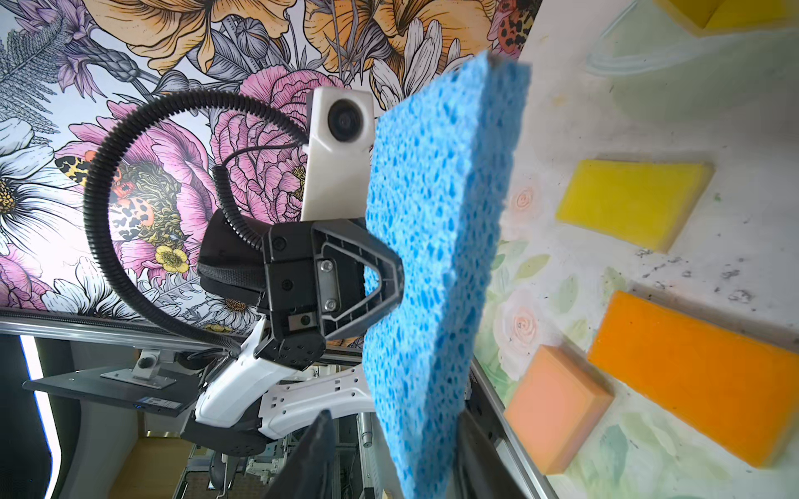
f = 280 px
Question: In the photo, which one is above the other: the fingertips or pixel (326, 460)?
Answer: In the photo, the fingertips are above pixel (326, 460).

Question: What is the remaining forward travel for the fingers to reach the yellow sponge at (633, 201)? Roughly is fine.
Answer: Roughly 20 centimetres ahead of the tips.

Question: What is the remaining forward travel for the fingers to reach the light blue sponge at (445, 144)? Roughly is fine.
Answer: Roughly 2 centimetres ahead of the tips.

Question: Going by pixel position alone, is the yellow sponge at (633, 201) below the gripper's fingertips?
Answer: No.

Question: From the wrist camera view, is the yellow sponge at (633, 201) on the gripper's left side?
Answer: No

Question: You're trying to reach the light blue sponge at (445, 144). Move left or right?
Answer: right

